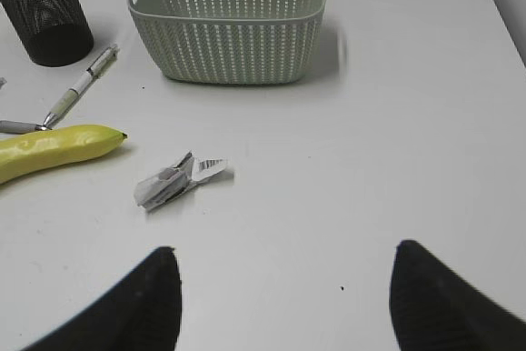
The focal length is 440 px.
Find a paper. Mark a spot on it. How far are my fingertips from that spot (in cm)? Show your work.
Where the fingertips would meet: pixel (288, 276), depth ≈ 12.1 cm
Paper: pixel (173, 183), depth ≈ 39.8 cm
Forward = object depth - fingertip depth = 39.8 - 12.1 = 27.7 cm
Right of the fingertips ≈ -10.5 cm
Down from the fingertips ≈ -2.6 cm
Total distance = sqrt(forward^2 + right^2 + down^2) = sqrt(27.7^2 + (-10.5)^2 + (-2.6)^2) = 29.7 cm
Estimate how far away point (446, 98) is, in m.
0.500
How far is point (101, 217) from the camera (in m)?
0.402
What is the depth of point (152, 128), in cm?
47.2
